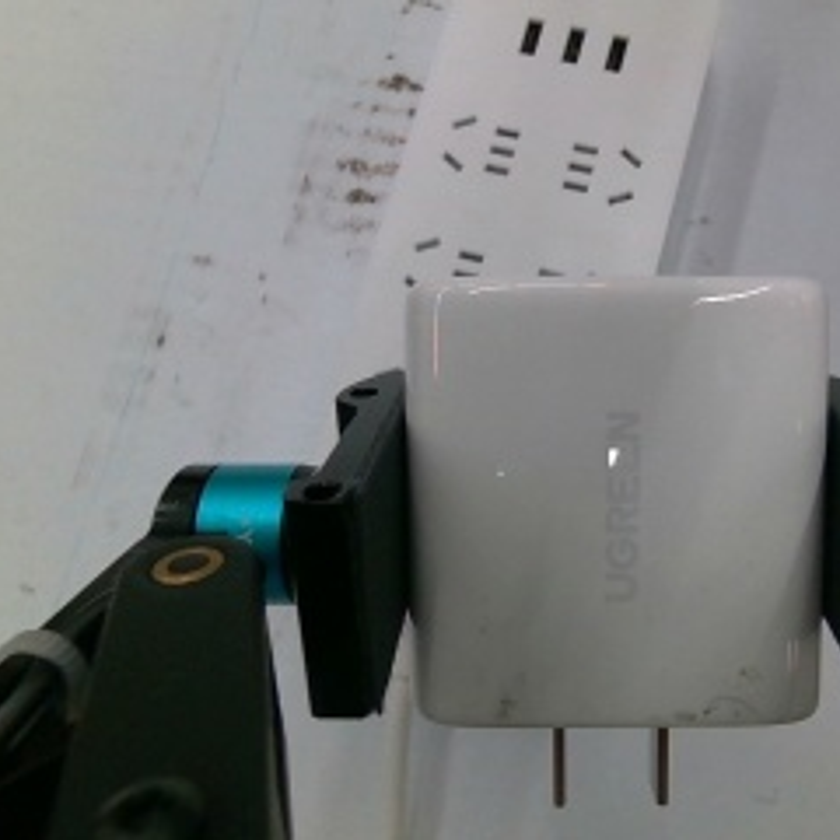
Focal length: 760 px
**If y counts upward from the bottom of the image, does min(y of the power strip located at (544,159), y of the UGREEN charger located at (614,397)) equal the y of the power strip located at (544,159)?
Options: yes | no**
no

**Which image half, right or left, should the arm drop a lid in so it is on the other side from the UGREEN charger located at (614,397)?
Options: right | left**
left

